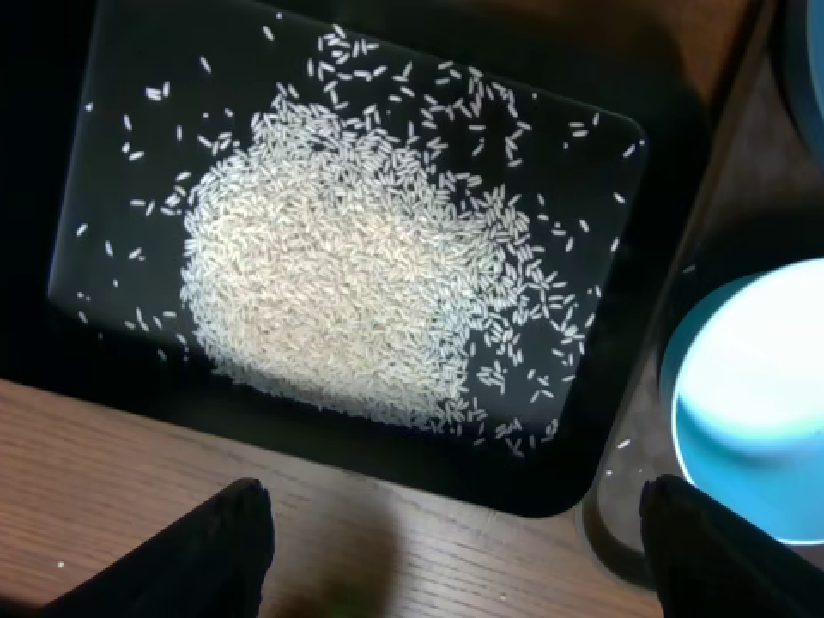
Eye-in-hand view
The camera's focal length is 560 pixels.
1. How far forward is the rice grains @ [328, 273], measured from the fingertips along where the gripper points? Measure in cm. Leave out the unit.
16.4
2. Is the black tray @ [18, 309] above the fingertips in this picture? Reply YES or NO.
YES
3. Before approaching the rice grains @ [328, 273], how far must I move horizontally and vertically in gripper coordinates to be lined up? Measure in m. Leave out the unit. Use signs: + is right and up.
-0.056, -0.025
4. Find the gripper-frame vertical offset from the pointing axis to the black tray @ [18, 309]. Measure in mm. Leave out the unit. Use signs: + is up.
-36
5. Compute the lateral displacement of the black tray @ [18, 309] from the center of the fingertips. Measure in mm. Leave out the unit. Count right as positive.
-193
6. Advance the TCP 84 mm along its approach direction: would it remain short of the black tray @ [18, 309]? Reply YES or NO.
YES
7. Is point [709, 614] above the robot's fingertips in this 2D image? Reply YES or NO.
NO
